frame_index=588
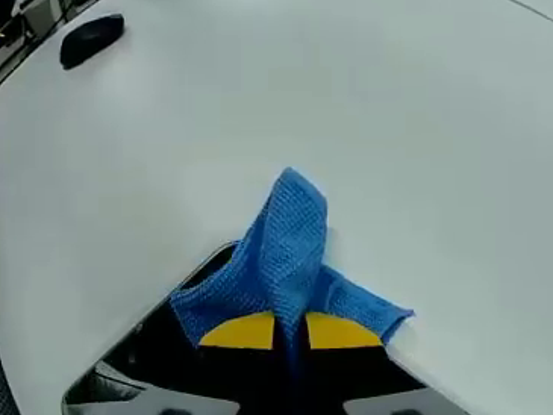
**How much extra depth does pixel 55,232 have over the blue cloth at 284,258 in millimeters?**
About 85 mm.

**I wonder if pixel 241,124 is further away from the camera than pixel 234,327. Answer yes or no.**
Yes.

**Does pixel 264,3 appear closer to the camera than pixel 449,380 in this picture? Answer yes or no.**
No.

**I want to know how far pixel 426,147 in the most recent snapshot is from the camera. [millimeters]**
About 168 mm.

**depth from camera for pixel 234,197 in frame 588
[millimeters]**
About 178 mm.

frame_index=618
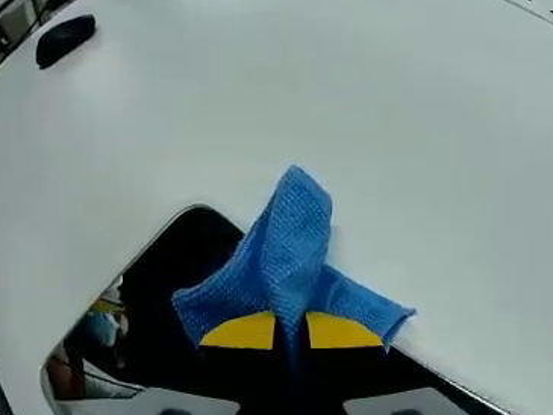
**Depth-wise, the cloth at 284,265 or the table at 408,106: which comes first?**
The cloth.

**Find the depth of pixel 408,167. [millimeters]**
About 165 mm.

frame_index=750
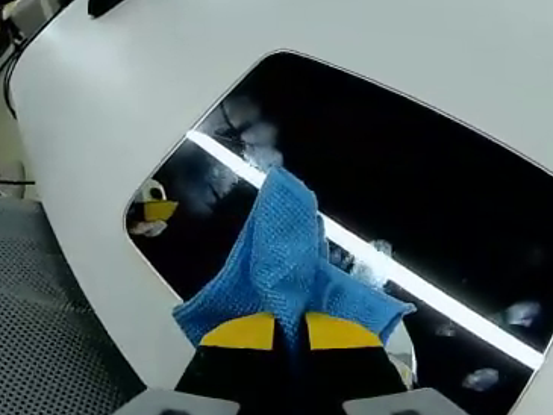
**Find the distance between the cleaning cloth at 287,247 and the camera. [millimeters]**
About 110 mm.

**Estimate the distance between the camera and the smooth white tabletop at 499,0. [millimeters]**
About 186 mm.

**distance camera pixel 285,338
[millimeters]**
About 97 mm.

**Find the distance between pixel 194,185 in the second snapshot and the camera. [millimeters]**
About 183 mm.

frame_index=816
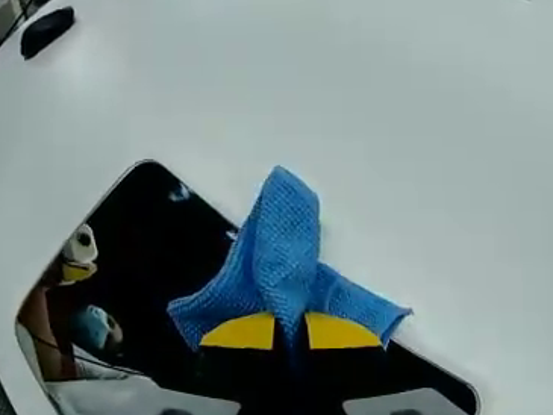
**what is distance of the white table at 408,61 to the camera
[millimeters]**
About 192 mm.

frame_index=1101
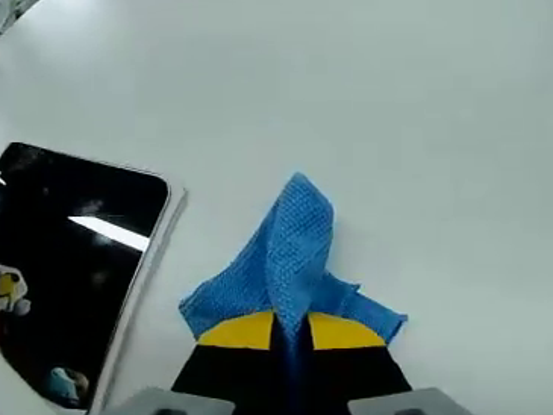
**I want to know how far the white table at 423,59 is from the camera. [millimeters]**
About 202 mm.

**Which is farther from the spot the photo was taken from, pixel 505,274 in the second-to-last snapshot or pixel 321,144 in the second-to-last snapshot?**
Pixel 321,144 in the second-to-last snapshot.

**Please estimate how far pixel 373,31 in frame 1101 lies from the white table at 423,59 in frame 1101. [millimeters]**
About 52 mm.

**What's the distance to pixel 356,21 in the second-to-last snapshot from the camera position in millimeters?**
About 218 mm.

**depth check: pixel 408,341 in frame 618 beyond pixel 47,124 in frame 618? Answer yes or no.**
No.

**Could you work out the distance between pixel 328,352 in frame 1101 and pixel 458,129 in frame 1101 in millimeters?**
About 154 mm.

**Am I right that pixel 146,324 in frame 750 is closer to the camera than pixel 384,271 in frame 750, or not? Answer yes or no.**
No.

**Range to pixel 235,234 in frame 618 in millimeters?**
About 158 mm.

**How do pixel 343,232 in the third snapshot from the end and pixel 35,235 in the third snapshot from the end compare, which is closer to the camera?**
Pixel 343,232 in the third snapshot from the end.

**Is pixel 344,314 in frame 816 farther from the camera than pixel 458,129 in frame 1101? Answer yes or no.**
No.

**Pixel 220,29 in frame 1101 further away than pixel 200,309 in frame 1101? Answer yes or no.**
Yes.

